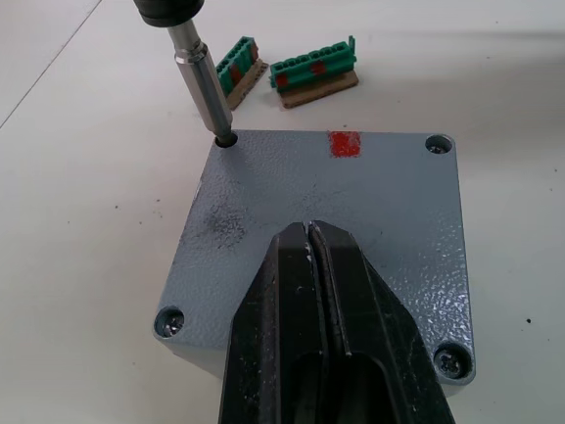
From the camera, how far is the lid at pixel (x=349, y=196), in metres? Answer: 0.112 metres.
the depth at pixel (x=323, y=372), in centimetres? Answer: 6.1 centimetres.
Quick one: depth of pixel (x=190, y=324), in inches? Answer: 3.8 inches.
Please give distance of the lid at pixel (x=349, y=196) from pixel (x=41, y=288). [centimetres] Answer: 14.6 centimetres.
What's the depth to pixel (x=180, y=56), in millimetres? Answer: 96 millimetres.
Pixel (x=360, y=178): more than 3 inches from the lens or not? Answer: Yes.
